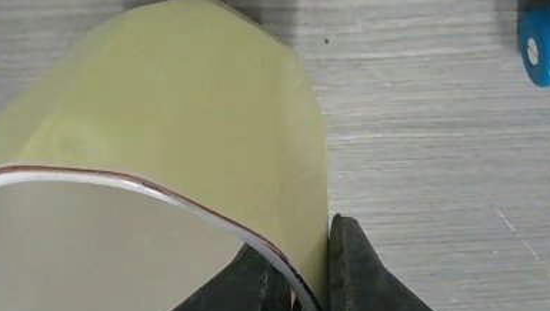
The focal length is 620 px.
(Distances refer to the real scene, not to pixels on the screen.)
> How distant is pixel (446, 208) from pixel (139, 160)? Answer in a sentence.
Pixel (139, 160) and pixel (446, 208) sit about 192mm from each other.
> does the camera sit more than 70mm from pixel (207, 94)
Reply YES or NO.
YES.
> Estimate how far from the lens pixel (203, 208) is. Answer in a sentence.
The distance from the camera to pixel (203, 208) comes out to 100mm.
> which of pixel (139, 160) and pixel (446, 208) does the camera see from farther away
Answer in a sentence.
Out of pixel (139, 160) and pixel (446, 208), the one further from the camera is pixel (446, 208).
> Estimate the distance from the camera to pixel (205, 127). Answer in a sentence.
The camera is separated from pixel (205, 127) by 118mm.
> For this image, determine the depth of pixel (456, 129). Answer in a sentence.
From the lens, pixel (456, 129) is about 242mm away.
